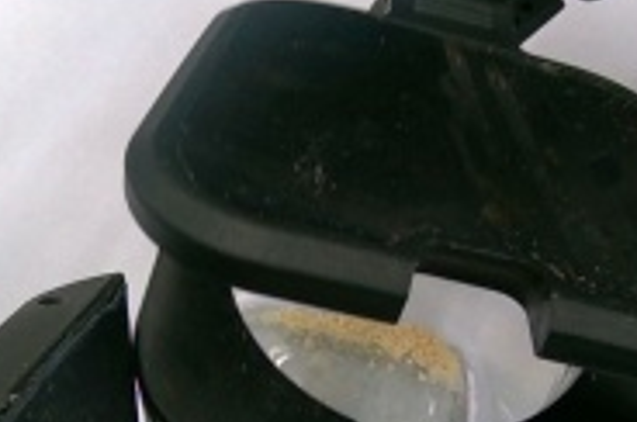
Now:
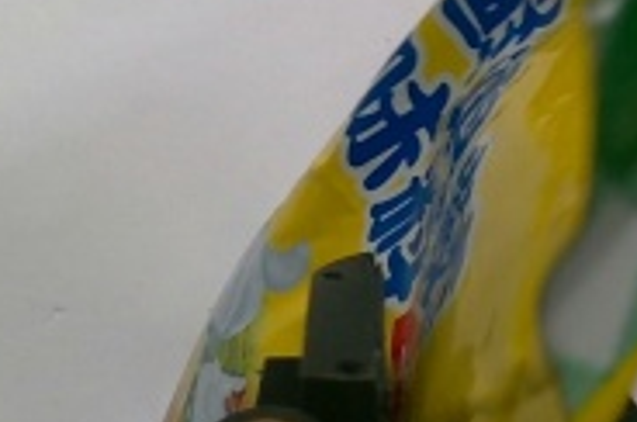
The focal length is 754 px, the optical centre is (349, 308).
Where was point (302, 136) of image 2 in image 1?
out of view
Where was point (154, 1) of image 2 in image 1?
out of view
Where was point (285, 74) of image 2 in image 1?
out of view
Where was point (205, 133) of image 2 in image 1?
out of view
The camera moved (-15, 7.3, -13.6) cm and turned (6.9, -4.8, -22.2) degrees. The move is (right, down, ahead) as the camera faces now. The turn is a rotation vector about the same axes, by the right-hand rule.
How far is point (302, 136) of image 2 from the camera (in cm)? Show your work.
Same point in image 1: out of view, so can't triangulate
Depth by eye ≈ 28.1 cm
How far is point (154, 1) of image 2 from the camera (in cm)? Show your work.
Same point in image 1: out of view, so can't triangulate
Depth by eye ≈ 29.4 cm
